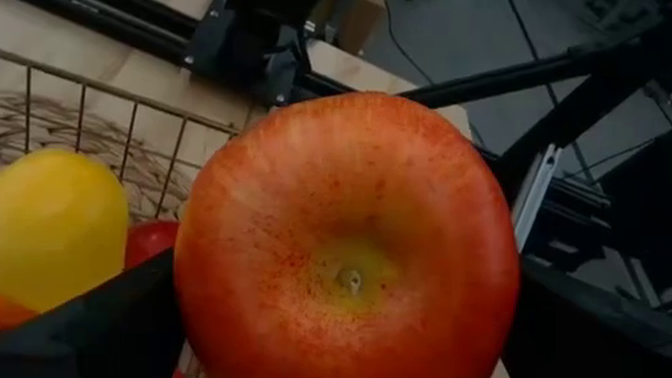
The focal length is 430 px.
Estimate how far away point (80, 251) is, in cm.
19.7
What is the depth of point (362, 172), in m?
0.080
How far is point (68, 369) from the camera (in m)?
0.056
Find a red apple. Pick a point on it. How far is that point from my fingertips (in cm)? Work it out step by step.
Where the fingertips would meet: pixel (342, 267), depth ≈ 11.0 cm
Red apple: pixel (348, 259), depth ≈ 8.2 cm
Forward = object depth - fingertip depth = 8.2 - 11.0 = -2.8 cm
Right of the fingertips ≈ -0.1 cm
Down from the fingertips ≈ -0.6 cm
Total distance = √(forward² + right² + down²) = √((-2.8)² + (-0.1)² + (-0.6)²) = 2.9 cm
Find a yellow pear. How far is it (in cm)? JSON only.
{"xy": [38, 221], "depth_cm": 18.6}
